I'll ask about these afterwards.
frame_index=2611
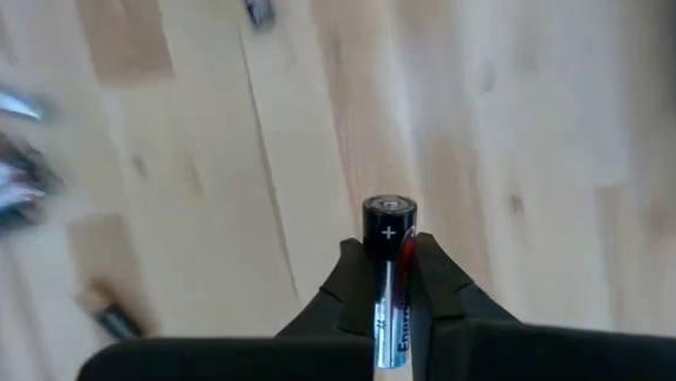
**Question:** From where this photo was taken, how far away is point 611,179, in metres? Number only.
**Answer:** 0.240

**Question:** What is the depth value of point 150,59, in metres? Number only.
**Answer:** 0.224

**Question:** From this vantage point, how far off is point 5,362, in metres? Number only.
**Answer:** 0.244

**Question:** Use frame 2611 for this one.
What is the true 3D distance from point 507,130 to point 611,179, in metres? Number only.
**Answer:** 0.074

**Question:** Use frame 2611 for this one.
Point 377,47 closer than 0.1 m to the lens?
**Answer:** nope

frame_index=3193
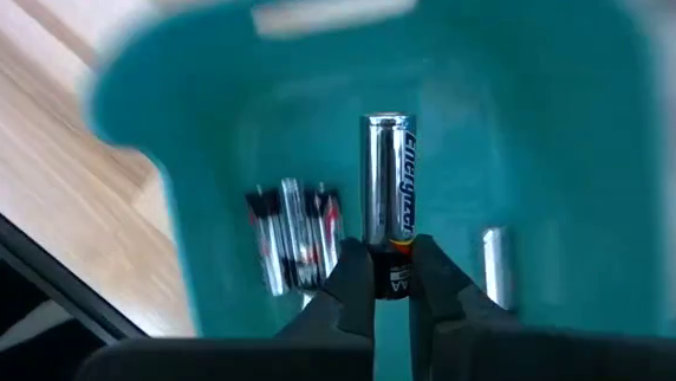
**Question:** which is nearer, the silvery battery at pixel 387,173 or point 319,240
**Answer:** silvery battery at pixel 387,173

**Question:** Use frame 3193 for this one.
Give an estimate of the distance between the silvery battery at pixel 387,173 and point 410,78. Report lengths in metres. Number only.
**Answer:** 0.093

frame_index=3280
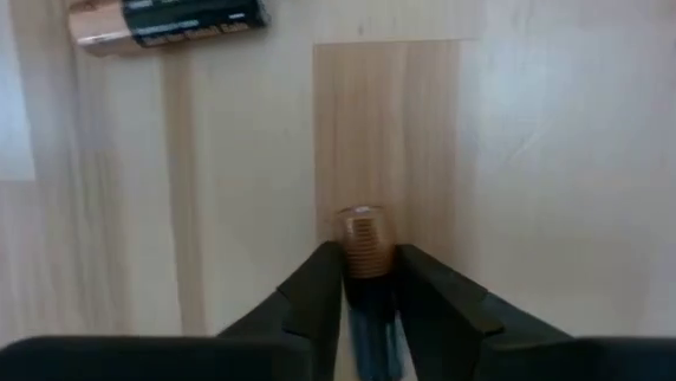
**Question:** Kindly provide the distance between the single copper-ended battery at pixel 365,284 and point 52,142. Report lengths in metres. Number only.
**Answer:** 0.076

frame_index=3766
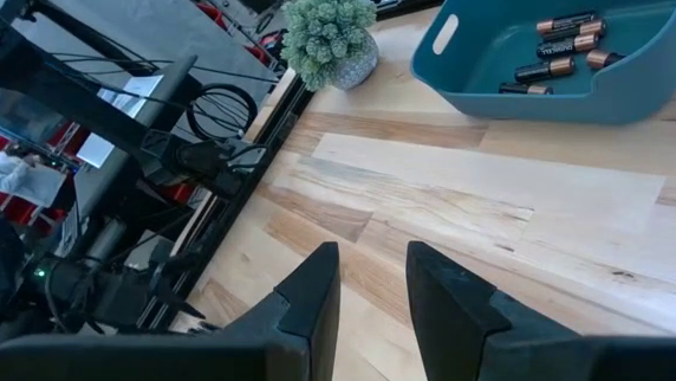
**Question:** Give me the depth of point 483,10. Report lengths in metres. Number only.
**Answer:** 0.400

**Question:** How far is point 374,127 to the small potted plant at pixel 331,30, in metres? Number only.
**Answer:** 0.136

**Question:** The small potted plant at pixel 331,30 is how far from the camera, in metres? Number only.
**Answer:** 0.494

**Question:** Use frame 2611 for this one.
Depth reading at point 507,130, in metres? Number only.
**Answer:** 0.235

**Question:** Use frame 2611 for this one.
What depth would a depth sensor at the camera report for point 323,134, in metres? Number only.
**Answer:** 0.232

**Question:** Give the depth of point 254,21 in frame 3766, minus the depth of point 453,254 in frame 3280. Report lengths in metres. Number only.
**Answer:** 2.900

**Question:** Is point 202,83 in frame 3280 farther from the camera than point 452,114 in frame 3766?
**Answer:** nope

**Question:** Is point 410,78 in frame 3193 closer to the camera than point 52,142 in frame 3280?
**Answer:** nope

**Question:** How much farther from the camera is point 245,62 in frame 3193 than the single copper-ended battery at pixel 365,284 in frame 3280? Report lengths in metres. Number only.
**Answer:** 0.097

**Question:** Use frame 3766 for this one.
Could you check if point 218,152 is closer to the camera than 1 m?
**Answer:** yep

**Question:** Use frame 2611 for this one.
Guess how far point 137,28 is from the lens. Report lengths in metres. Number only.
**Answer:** 0.222

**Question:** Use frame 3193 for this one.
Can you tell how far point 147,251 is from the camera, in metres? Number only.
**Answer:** 0.200

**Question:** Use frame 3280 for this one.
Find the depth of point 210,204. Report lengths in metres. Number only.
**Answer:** 0.084

